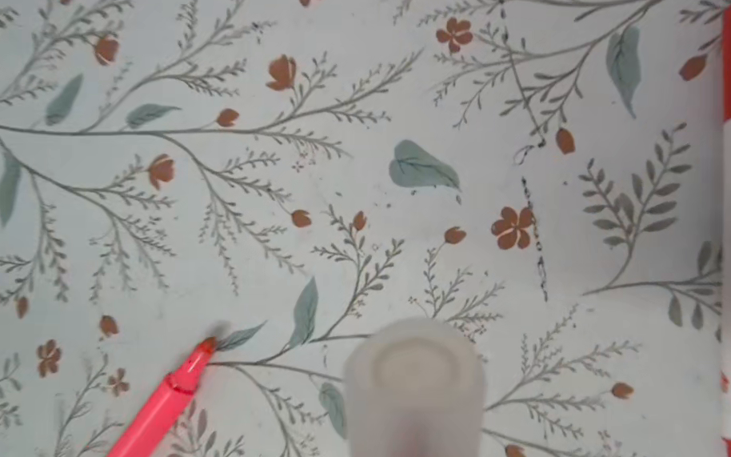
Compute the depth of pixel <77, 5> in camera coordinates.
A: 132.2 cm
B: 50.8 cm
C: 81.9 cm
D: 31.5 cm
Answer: D
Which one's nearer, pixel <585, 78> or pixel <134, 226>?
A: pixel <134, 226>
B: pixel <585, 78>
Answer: B
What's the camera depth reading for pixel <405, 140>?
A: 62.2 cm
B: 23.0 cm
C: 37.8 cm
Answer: B
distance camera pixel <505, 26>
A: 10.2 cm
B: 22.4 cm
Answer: B
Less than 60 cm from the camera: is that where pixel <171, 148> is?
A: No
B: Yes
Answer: B
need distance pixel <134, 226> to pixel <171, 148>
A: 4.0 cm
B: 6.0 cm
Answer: A
